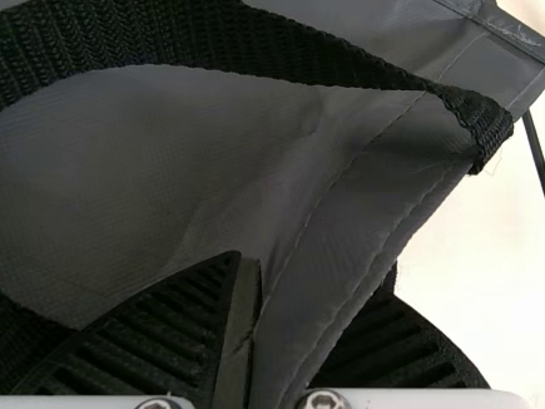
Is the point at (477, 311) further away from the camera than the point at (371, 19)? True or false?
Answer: true
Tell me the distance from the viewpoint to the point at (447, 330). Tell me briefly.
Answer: Depth: 16.6 inches.
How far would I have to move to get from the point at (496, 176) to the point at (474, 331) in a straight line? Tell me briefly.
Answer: Roughly 6.5 inches.
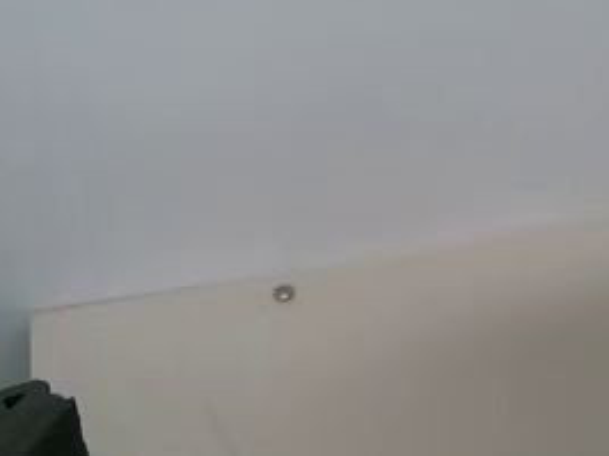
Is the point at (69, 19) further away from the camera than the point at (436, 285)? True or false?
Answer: false
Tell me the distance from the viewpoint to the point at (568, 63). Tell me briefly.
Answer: Depth: 22.1 inches.
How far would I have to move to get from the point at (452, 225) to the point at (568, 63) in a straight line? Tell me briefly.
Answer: Roughly 6.2 inches.
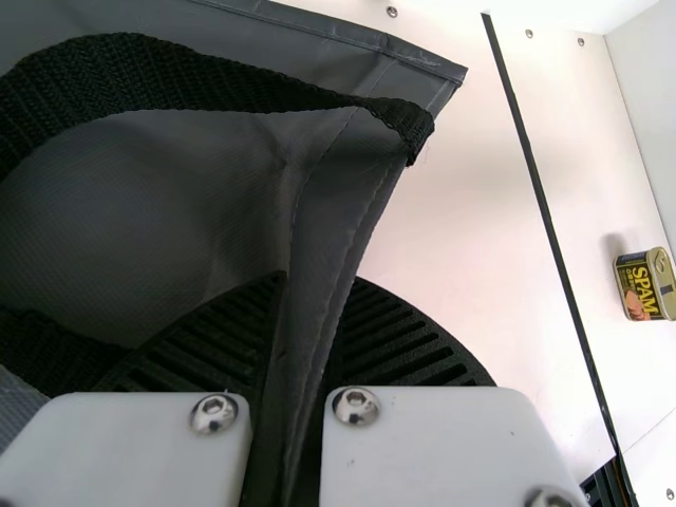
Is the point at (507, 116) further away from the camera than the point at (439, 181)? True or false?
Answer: true
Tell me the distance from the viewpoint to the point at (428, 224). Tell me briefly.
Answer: Depth: 17.3 inches.
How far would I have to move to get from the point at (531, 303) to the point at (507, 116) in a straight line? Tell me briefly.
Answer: Roughly 9.7 inches.
